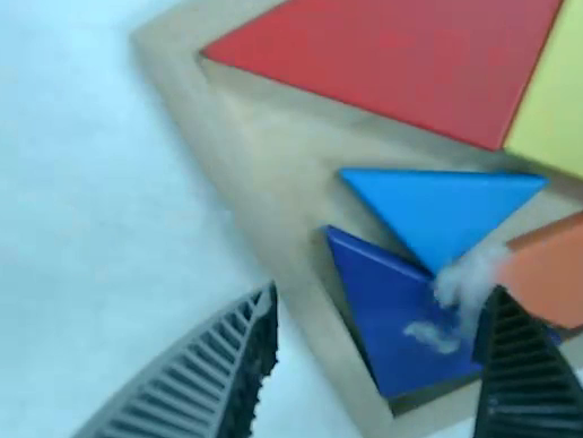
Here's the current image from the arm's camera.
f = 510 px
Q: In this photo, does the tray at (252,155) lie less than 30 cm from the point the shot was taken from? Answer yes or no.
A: Yes
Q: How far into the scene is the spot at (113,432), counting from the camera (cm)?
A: 8.4 cm
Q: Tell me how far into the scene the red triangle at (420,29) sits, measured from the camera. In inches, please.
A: 4.4 in
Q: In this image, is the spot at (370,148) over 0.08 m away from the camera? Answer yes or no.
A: Yes
